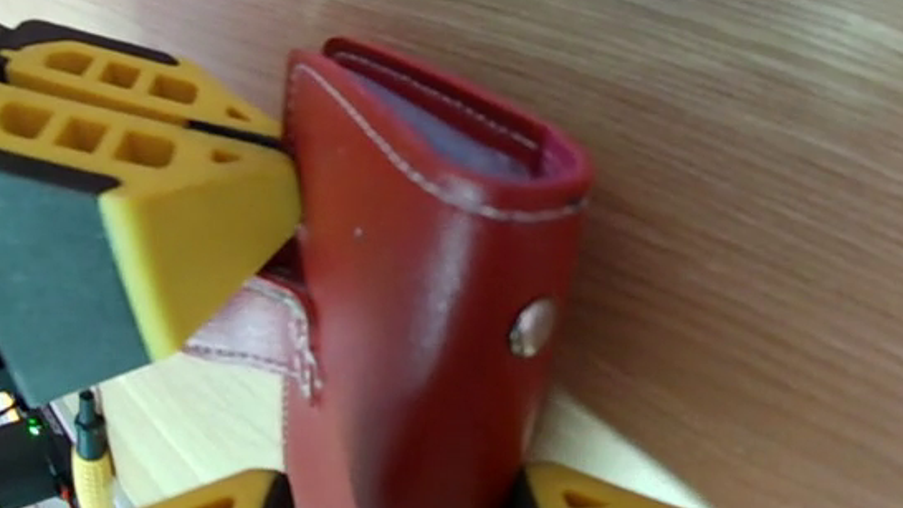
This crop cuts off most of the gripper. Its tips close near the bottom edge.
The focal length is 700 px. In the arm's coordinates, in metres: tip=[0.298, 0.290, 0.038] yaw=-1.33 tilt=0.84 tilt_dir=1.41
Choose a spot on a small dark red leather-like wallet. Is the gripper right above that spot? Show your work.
Small dark red leather-like wallet: at (410, 316)
Going straight down, the gripper lands at: (406, 497)
Offset right in the image ≈ 0.002 m
Offset up in the image ≈ 0.030 m
Image right, in the arm's axes = (cos(yaw), sin(yaw)) = (cos(-1.33), sin(-1.33)) = (0.238, -0.971)
Image up, in the arm's axes = (-sin(yaw), cos(yaw)) = (0.971, 0.238)
Move = offset right × image right + offset up × image up = 0.002 × (0.238, -0.971) + 0.030 × (0.971, 0.238) = (0.030, 0.005) m
Goal = tip + move = (0.298, 0.290) + (0.030, 0.005) = (0.328, 0.295) m
Distance to move = √(0.030² + 0.005²) = 0.030 m
Lined up (within 0.02 m)? 0.030 ≥ 0.02, so no
